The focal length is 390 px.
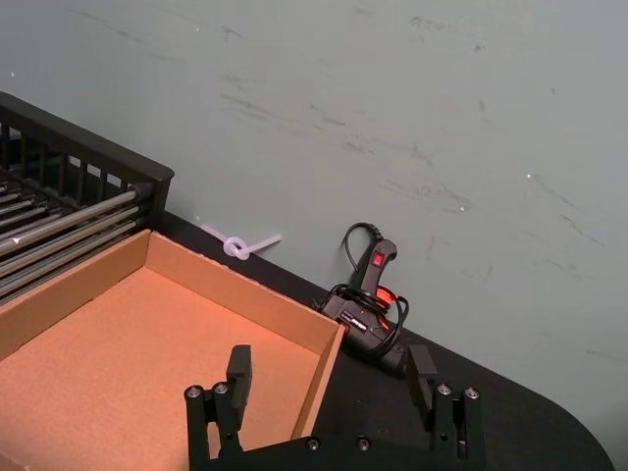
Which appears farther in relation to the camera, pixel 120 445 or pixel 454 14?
pixel 454 14

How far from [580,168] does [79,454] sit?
0.417 metres

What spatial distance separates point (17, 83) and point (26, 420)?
459mm

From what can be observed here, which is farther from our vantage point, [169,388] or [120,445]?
[169,388]

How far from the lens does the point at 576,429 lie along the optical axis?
0.388 m

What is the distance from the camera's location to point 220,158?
433 mm

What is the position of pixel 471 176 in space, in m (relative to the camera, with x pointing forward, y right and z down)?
(0.355, 0.143, -0.060)

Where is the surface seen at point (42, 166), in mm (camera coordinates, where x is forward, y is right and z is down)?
(377, -270, -74)

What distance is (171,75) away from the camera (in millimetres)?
418

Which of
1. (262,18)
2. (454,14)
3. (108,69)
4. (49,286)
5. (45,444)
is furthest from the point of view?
(108,69)

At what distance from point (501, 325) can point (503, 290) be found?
0.040 metres

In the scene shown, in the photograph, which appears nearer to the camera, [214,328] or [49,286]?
[49,286]

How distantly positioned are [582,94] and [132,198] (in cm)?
37.9

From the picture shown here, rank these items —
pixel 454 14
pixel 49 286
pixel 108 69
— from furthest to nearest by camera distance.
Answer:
pixel 108 69, pixel 454 14, pixel 49 286

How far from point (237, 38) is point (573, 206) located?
35.3 centimetres

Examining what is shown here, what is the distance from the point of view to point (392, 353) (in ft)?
1.146

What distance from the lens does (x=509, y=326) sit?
0.395 m

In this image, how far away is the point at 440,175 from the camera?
364mm

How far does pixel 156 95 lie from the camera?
0.432 meters

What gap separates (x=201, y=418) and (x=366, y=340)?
22.6 centimetres

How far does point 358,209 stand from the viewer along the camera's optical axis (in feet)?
1.317

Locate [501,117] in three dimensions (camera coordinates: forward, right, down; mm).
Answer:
(332, 160, -107)

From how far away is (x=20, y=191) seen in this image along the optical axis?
0.383 metres
